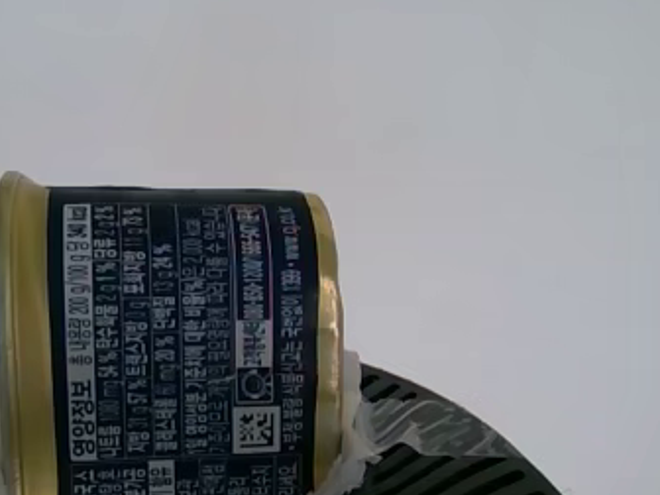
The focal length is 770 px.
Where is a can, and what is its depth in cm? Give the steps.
Pixel: (171, 319)
Edge pixels: (6, 476), (325, 476)
Span in the image = 325 - 6 = 319 px
Actual span ≈ 4.3 cm
Depth = focal length × actual span / span in the image = 770 × 4.3 / 319 = 10.4 cm
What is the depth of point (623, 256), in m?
0.61
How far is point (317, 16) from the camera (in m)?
0.52
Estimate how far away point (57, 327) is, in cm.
9.9
